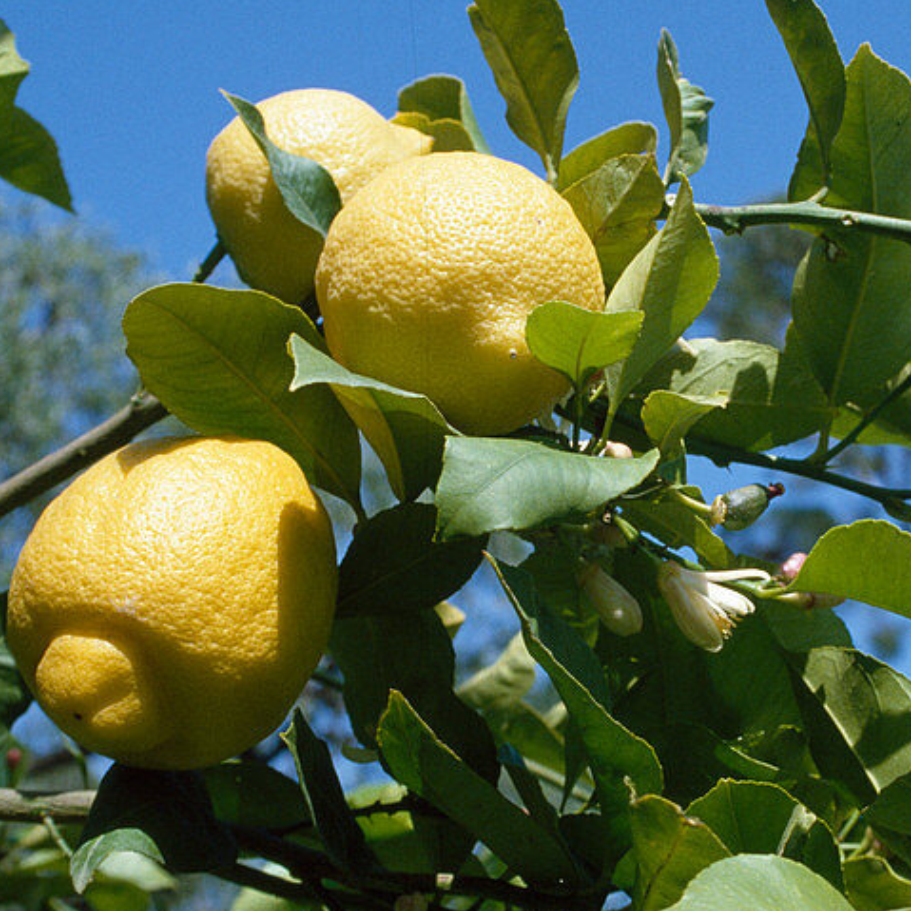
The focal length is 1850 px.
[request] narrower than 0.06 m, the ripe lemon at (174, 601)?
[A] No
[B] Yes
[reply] [A] No
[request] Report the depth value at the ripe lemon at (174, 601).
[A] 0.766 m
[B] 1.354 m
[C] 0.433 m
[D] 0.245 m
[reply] [C] 0.433 m
